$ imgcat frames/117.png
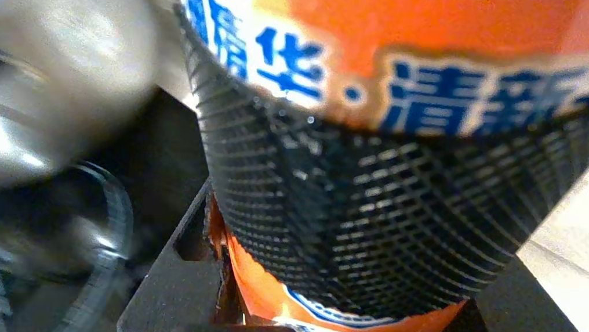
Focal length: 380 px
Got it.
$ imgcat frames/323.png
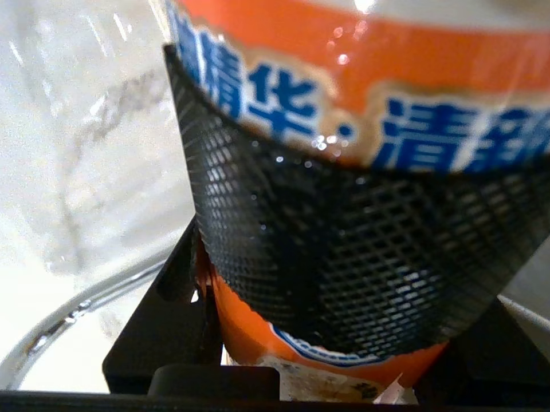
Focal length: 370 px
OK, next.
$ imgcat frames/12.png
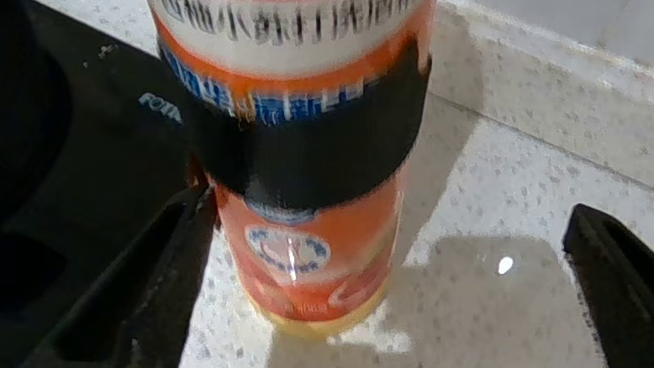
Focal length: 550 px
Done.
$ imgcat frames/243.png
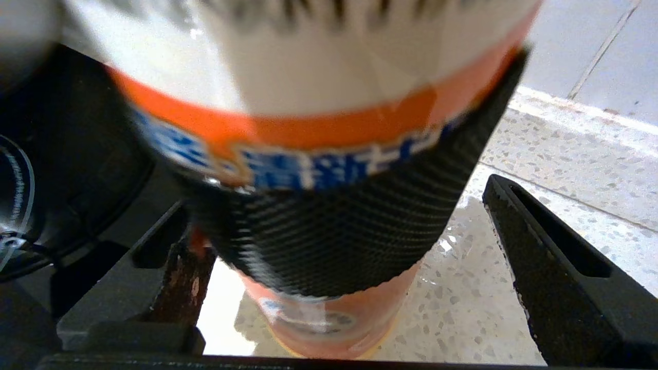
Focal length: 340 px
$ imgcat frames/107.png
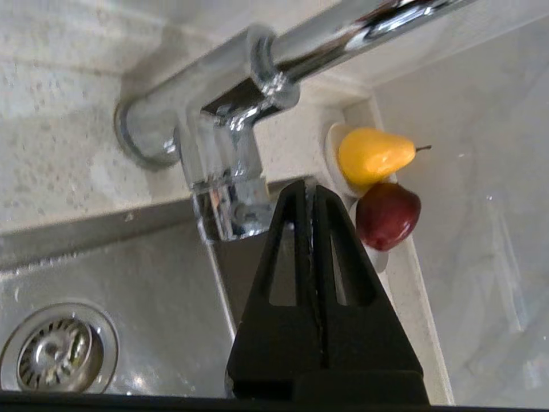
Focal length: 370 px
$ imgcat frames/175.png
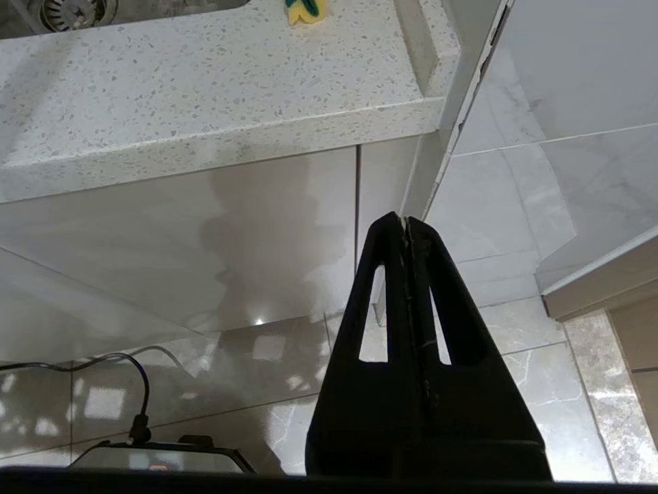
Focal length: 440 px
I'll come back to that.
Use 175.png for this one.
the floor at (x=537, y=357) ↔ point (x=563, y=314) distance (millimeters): 128
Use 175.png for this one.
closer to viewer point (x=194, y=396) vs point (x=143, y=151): point (x=143, y=151)
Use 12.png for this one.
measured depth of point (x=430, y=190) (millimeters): 211
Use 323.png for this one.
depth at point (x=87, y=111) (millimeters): 399
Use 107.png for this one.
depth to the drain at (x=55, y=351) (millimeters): 381
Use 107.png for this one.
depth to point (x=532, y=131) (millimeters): 446
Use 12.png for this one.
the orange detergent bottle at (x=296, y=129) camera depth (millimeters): 103
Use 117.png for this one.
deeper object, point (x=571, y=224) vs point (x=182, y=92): point (x=182, y=92)
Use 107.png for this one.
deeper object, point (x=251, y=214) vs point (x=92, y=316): point (x=92, y=316)
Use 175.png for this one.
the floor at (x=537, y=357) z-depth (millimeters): 1062
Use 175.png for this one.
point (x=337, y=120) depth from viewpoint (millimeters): 301
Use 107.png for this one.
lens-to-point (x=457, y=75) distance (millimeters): 482
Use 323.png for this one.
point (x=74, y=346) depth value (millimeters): 482
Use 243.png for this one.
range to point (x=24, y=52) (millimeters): 232
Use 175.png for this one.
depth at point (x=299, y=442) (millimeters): 1030
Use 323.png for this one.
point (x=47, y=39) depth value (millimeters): 370
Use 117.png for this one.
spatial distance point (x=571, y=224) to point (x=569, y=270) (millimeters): 24
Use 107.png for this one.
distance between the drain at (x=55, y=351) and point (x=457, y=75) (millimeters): 573
